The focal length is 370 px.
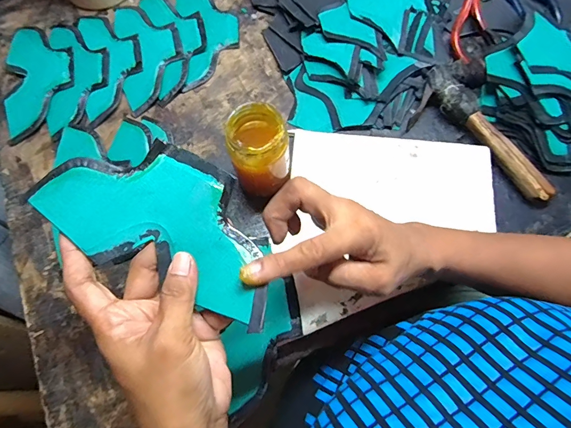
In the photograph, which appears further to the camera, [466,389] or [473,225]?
[473,225]

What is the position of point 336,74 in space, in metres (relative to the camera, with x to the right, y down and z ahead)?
(0.063, -0.174, 0.460)

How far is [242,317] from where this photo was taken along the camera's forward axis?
231mm

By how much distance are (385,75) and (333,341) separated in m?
0.318

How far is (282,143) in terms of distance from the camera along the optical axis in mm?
346

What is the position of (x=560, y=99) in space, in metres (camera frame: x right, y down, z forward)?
(0.310, -0.130, 0.418)

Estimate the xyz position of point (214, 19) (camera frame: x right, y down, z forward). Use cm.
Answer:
(-9.9, -27.0, 51.3)

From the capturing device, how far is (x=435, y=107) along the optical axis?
45.8cm

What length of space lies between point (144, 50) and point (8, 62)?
186 mm

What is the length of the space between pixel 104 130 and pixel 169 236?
293mm

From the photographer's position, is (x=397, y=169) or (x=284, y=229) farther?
(x=397, y=169)

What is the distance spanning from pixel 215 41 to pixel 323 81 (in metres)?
0.160

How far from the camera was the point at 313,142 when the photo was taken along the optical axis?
0.435 m

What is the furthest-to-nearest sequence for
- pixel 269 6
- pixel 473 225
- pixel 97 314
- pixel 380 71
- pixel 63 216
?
pixel 269 6, pixel 380 71, pixel 473 225, pixel 63 216, pixel 97 314

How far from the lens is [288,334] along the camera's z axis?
1.147 feet

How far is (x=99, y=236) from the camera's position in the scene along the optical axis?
0.801ft

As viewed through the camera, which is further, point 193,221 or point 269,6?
point 269,6

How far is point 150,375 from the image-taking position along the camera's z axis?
20.4 cm

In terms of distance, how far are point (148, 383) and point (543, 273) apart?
1.014ft

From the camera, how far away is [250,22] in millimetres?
520

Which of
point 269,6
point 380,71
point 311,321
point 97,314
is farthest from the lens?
point 269,6

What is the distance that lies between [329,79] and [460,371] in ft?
1.178

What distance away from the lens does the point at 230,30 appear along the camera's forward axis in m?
0.511
